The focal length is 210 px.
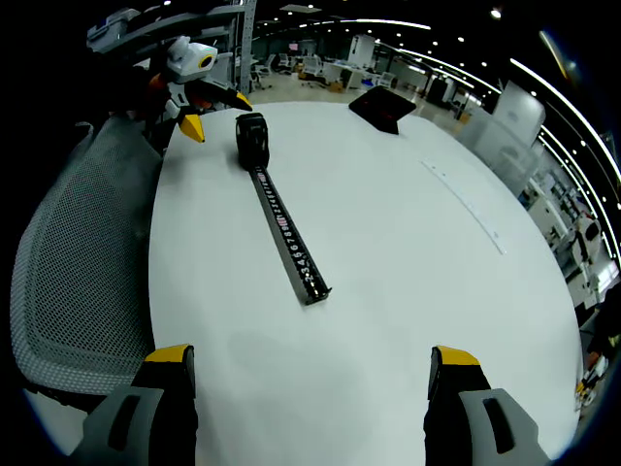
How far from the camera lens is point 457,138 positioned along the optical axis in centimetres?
72.5

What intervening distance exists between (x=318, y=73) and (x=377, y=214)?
4.600 metres

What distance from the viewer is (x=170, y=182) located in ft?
0.898

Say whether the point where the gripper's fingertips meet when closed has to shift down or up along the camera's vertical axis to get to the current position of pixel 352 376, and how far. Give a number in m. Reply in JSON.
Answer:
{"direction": "down", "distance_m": 0.058}

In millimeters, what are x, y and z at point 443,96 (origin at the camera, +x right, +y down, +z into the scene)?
(3516, -4022, 3534)

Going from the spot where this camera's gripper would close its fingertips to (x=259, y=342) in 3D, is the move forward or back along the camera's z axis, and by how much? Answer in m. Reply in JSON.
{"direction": "forward", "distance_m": 0.043}

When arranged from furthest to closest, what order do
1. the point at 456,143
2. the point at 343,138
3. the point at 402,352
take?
the point at 456,143 → the point at 343,138 → the point at 402,352

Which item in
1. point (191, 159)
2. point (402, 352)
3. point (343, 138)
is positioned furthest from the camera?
point (343, 138)

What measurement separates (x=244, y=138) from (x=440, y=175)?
420 mm

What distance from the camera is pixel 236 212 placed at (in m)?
0.251

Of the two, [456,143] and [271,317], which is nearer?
[271,317]

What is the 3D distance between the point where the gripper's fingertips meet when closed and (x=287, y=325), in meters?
0.064

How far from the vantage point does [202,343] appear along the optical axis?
15.7 cm

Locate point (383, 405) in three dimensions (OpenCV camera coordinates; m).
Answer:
(0.068, 0.152, 0.145)

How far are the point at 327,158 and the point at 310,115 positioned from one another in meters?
0.237

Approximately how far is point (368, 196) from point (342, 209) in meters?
0.056

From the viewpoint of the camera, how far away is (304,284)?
0.195 metres

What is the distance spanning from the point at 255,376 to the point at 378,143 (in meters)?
0.494

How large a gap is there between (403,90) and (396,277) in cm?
599.7

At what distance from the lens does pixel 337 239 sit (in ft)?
0.808

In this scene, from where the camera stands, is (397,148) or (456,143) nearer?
(397,148)

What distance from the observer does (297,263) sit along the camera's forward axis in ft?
0.688

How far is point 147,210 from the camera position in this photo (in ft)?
0.848

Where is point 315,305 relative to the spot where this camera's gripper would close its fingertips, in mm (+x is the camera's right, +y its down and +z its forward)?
(-1, -4, 71)

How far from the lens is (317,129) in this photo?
0.419 metres

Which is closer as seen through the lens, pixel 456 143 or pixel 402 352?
pixel 402 352

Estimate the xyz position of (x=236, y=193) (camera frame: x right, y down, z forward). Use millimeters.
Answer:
(-108, -75, 271)
